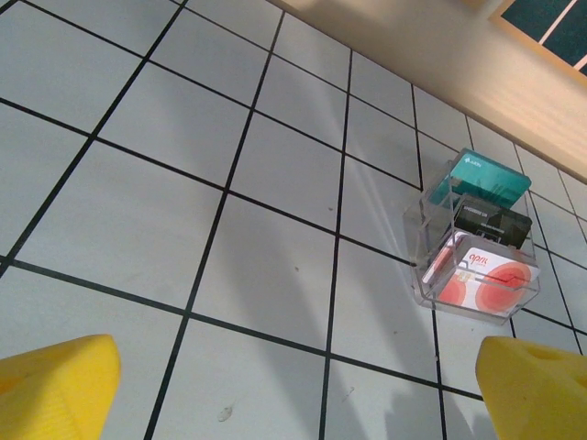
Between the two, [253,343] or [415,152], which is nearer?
[253,343]

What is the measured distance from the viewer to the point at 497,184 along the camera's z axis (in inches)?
13.03

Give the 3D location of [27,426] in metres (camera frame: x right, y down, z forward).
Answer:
(-0.047, 0.037, 0.065)

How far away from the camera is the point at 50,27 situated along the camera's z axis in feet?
0.925

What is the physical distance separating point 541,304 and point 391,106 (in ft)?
0.922

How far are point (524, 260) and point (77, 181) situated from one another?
35.4cm

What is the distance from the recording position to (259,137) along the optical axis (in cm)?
32.3

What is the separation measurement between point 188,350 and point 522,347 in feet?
0.583

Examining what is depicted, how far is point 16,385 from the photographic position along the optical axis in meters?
0.067

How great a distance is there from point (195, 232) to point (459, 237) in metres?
0.208

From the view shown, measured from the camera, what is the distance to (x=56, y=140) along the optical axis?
238mm

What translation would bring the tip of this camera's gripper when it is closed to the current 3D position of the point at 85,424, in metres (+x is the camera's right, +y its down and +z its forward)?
(-0.048, 0.012, -0.012)

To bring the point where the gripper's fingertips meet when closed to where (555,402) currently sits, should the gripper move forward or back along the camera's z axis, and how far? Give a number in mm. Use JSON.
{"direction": "back", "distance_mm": 26}

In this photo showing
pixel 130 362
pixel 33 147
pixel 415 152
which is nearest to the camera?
pixel 130 362

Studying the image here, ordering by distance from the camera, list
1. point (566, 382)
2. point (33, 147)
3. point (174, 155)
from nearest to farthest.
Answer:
point (566, 382) < point (33, 147) < point (174, 155)

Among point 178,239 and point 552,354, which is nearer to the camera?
point 552,354

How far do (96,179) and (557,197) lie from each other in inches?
23.75

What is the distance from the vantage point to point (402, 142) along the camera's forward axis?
0.421 metres

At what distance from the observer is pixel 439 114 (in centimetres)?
49.8

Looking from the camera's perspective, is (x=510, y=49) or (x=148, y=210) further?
(x=510, y=49)

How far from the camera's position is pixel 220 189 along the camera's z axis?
27.7 cm

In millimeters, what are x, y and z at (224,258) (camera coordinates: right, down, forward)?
(-46, 25, 250)

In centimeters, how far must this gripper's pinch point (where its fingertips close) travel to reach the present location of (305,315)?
16.5

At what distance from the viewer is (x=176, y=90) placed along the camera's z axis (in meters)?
0.307

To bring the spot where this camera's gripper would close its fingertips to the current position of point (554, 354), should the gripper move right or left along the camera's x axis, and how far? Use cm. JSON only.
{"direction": "right", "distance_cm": 5.6}

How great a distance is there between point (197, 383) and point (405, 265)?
203mm

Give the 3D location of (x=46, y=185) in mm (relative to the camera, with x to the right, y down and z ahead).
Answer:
(-151, -22, 221)
